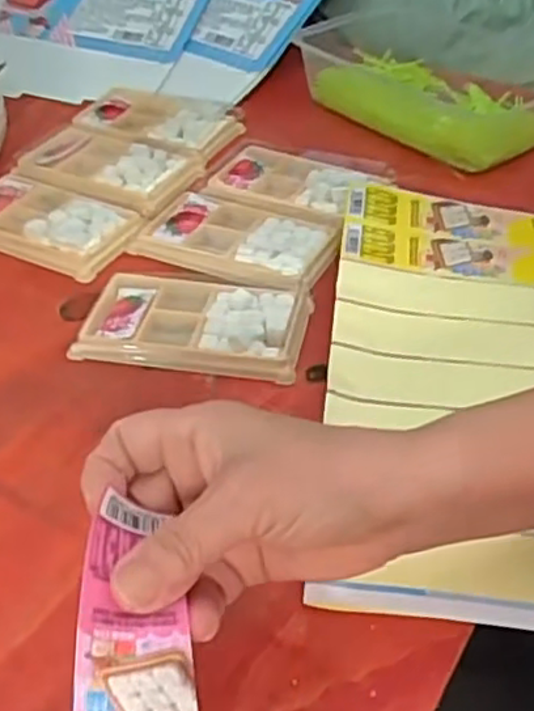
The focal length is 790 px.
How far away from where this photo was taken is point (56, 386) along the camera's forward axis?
1.528ft

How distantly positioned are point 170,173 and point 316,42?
0.656 feet

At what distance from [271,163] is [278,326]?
0.204m

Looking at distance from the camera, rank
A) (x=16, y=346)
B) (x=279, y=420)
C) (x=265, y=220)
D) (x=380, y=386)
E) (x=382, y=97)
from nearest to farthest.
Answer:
(x=279, y=420) < (x=380, y=386) < (x=16, y=346) < (x=265, y=220) < (x=382, y=97)

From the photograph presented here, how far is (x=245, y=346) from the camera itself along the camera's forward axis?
473 mm

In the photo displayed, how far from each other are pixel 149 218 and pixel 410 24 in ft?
1.178

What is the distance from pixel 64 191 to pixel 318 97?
252 millimetres

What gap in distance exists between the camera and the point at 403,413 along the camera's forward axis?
1.430 feet

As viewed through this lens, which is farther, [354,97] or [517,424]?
[354,97]

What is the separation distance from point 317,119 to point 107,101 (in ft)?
0.605

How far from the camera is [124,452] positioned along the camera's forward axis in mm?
302

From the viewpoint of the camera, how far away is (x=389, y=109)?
66.4 centimetres

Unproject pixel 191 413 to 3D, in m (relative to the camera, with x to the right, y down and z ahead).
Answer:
(-0.028, 0.023, 0.298)

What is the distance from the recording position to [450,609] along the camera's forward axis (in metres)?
0.344

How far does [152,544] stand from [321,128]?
494 millimetres

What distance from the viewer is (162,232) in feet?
1.856

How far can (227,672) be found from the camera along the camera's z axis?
32.6 cm

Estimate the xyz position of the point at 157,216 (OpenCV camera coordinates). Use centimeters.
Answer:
(-7.8, -9.8, 58.1)

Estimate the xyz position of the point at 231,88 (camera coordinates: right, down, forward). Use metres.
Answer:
(-0.033, -0.252, 0.775)

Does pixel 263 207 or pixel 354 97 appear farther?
pixel 354 97

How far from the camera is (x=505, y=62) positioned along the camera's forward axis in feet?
2.659

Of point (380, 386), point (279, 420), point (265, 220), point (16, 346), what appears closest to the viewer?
point (279, 420)

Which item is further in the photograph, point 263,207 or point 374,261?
point 263,207
